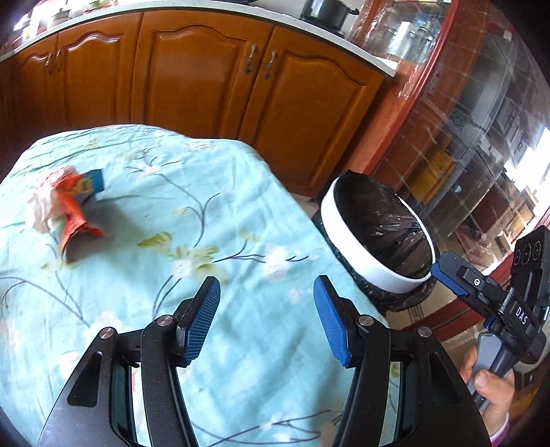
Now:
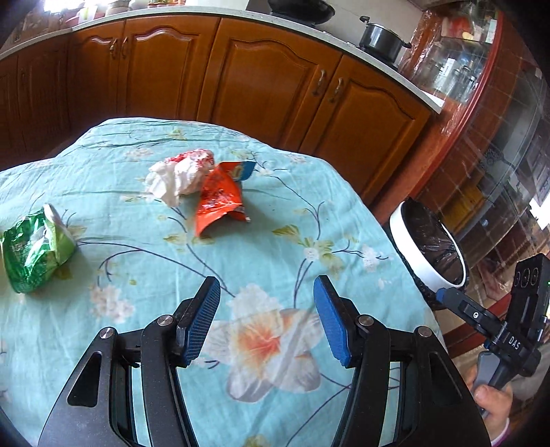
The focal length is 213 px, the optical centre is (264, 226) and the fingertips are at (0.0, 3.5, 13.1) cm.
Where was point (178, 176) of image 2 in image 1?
[42, 202]
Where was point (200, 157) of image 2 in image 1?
[57, 177]
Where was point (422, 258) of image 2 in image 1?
[363, 249]
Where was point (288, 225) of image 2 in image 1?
[159, 233]
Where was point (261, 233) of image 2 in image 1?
[124, 248]
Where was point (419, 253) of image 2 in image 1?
[358, 244]
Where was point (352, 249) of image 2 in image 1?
[248, 252]
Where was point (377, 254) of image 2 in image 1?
[290, 255]
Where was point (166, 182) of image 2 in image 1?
[35, 209]
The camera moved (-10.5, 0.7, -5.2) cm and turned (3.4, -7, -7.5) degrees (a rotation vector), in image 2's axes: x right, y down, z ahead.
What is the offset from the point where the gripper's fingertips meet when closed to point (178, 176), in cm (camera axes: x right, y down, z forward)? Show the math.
Same point in image 1: (42, 202)
Lens distortion: too large to triangulate
Depth by eye ≈ 19.0 cm
Right of the camera ≈ -8.3 cm
Down from the camera ≈ -4.7 cm
Offset = (right, down, depth) − fingertips = (-8.3, -4.7, 19.0) − (0.0, 3.5, 13.1) = (-8.3, -8.2, 5.9) cm
Would closing now pinch that exact spot? no
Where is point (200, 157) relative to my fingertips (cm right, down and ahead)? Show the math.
Same point in image 1: (57, 177)
Lens distortion: too large to triangulate
Depth by eye ≈ 19.7 cm
Right of the camera ≈ -6.3 cm
Down from the camera ≈ -6.8 cm
Offset = (right, down, depth) − fingertips = (-6.3, -6.8, 19.7) − (0.0, 3.5, 13.1) = (-6.3, -10.3, 6.6) cm
Would closing now pinch that exact spot? no
